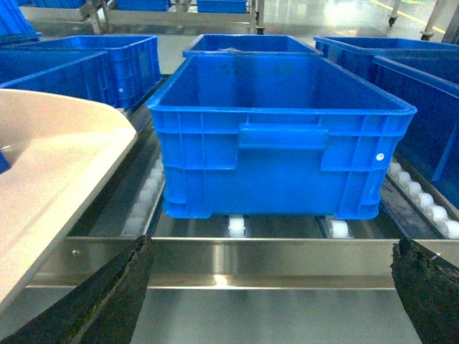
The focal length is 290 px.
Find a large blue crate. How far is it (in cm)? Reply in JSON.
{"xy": [280, 136], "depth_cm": 33.6}
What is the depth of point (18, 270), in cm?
16.4
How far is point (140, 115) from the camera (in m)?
0.78
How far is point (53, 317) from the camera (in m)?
0.07
